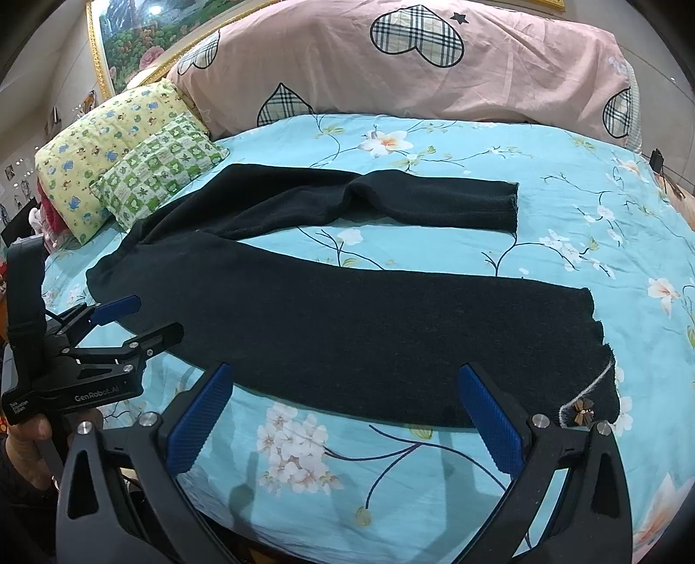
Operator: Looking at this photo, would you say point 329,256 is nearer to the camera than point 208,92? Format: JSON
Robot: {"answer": true}
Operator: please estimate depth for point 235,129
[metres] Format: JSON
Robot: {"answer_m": 0.64}
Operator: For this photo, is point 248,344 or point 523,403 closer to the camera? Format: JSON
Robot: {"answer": "point 523,403"}
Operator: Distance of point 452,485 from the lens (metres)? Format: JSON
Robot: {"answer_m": 0.10}
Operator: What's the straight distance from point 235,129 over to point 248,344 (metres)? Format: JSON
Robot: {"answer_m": 0.71}
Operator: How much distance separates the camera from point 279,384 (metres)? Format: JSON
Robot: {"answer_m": 0.17}
